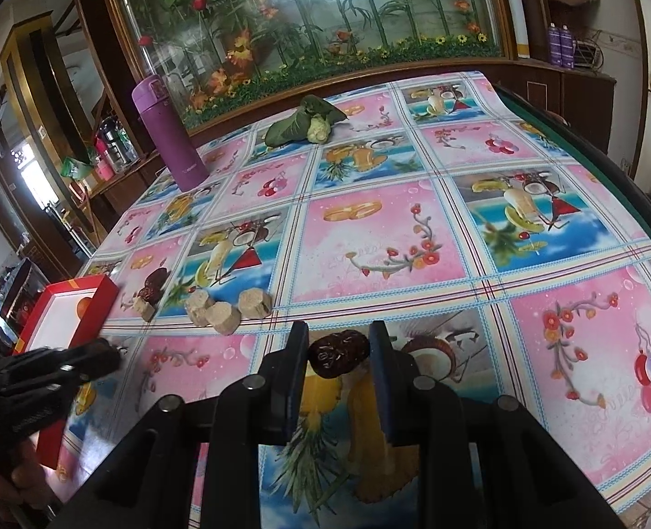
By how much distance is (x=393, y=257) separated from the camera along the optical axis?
20.2 cm

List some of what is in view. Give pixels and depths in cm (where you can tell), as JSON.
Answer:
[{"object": "red box", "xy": [88, 319]}, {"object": "purple bottle", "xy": [167, 134], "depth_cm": 39.0}, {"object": "leafy vegetable", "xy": [303, 120], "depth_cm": 39.5}]

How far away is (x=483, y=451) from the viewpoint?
0.181 ft

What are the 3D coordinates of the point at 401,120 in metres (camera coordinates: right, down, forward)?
(0.122, -0.234, 0.401)

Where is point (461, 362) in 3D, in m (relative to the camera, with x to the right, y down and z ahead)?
(0.073, 0.053, 0.132)

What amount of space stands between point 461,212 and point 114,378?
35.0cm

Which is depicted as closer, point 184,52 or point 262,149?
point 262,149

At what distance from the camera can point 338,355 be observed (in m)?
0.114

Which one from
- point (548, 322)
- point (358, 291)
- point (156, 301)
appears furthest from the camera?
point (156, 301)

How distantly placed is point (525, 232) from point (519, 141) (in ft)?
0.612

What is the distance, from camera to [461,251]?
0.185 m

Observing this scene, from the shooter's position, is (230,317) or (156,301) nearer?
(230,317)

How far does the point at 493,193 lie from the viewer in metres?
0.217

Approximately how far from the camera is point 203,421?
6.4 cm

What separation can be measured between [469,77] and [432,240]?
1.414 feet

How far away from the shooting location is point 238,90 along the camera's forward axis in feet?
3.772

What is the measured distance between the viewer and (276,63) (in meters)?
1.089

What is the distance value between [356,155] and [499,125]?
222 mm
